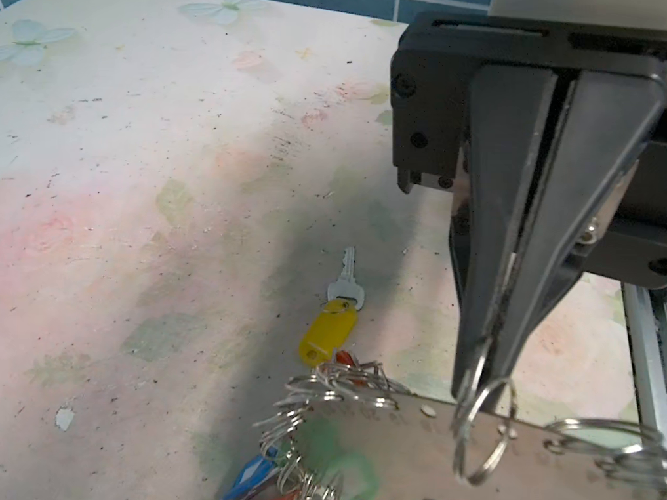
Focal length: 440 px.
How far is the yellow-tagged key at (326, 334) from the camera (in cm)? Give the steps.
Actual size: about 4.9 cm
Edges: (306, 365), (349, 300)
Size in the image = sqrt((349 - 306)^2 + (365 - 300)^2) = 78 px
Depth = focal length * actual size / size in the image = 440 * 4.9 / 78 = 27.6 cm
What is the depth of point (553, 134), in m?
0.114
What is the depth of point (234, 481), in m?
0.223
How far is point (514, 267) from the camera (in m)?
0.100
